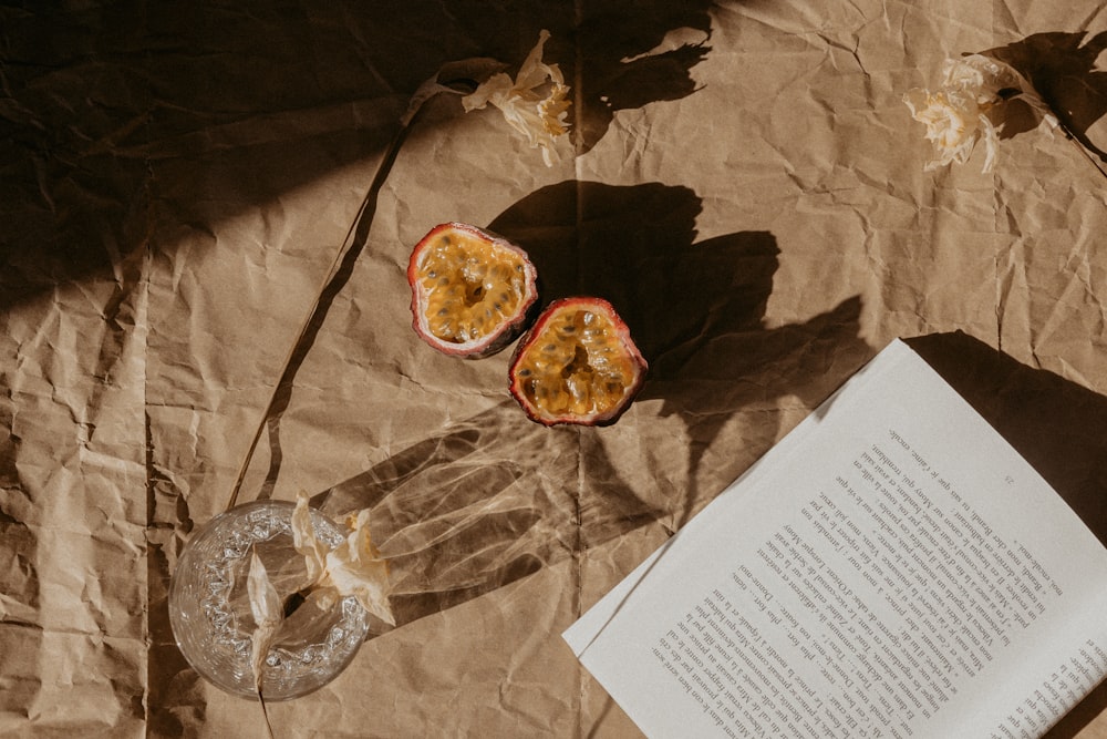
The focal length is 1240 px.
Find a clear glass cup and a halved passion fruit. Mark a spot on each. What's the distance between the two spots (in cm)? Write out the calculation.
Clear glass cup: pixel (231, 616), depth: about 51.7 cm
Halved passion fruit: pixel (577, 365), depth: about 50.2 cm
Gap in the image plane: about 17.7 cm
Depth gap = 51.7 - 50.2 = 1.5 cm
Straight-line distance = sqrt(gap in the image plane^2 + depth gap^2) = sqrt(17.7^2 + 1.5^2) = 17.8 cm
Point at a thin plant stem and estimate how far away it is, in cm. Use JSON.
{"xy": [335, 275], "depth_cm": 52.5}
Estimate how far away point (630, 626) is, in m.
0.512
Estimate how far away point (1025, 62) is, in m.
0.520
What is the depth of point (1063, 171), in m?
0.517
